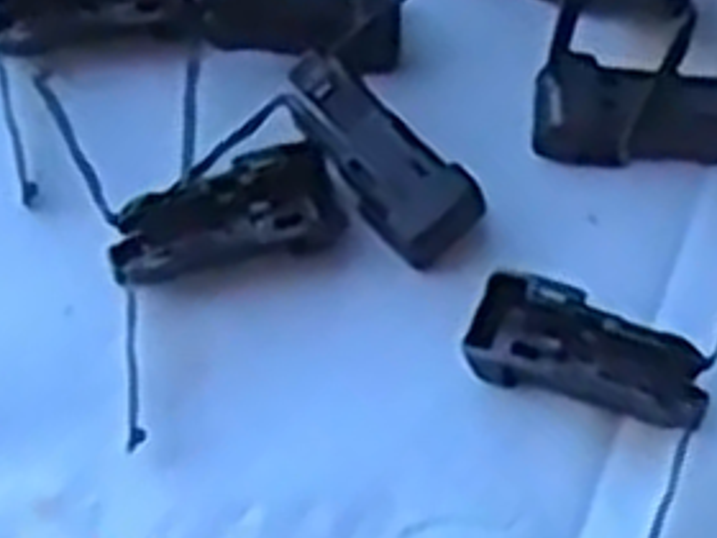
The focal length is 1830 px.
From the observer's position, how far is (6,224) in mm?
381

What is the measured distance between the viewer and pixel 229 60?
0.39 metres

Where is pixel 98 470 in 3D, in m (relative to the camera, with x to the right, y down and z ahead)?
(-0.051, 0.040, 0.358)

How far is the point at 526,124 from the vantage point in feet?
1.31

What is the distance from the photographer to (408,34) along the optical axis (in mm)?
406

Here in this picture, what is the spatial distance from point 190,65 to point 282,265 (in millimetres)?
49

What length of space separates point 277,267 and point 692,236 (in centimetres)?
8.8

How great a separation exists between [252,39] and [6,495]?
0.365 feet

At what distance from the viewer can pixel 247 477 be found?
0.36m

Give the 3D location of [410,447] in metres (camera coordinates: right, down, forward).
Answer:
(0.010, 0.036, 0.367)

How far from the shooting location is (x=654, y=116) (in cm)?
38.8

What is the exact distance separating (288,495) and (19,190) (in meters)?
0.09

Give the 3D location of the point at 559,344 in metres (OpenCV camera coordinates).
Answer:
(0.040, 0.015, 0.372)

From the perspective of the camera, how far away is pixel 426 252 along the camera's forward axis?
1.248 feet

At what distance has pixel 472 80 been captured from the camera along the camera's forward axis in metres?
0.40

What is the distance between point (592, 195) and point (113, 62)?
10.7 cm

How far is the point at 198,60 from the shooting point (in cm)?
39.4
